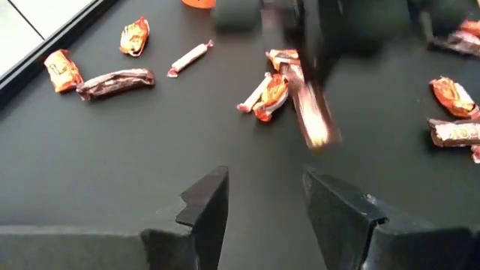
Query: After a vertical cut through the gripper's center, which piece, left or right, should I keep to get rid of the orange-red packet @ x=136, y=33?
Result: Right.
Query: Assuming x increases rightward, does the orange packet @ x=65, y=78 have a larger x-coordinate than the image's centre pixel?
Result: No.
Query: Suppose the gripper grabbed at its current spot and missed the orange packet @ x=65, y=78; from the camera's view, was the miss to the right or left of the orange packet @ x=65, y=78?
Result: Right.
